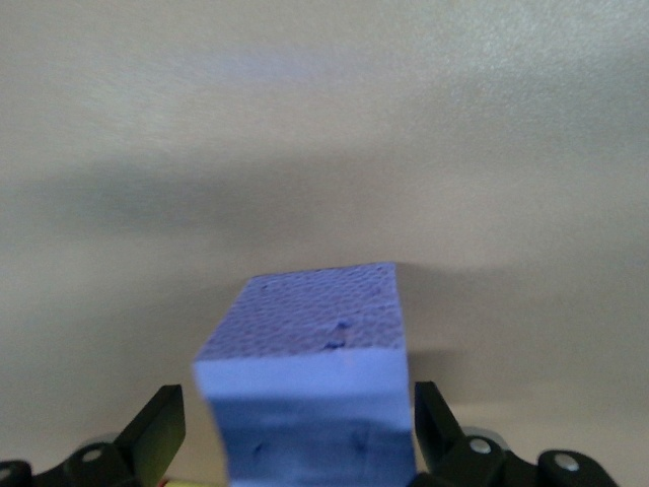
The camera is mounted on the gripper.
How far is the fingertip position from the purple block, in inches?
=> 2.3
